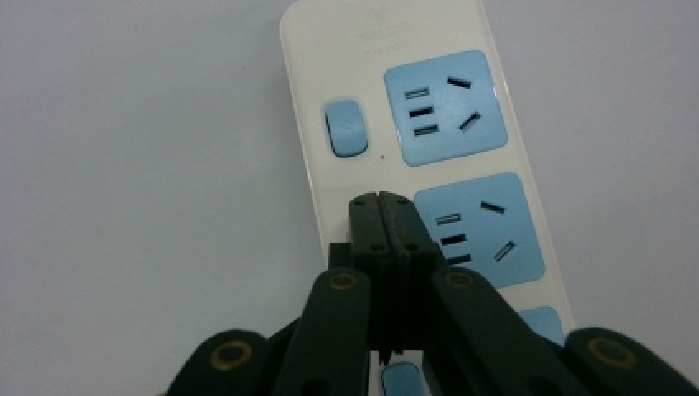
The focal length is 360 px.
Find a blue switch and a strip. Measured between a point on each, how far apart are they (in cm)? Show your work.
Blue switch: at (347, 127), depth ≈ 11.5 cm
Strip: at (363, 50), depth ≈ 12.0 cm
Difference across the image ≈ 2.8 cm
Depth difference = 12.0 − 11.5 = 0.5 cm
Straight-line distance = √(difference across the image² + depth difference²) = √(2.8² + 0.5²) = 2.8 cm
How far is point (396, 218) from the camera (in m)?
0.085
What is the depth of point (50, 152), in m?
0.152
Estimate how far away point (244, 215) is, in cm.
14.4
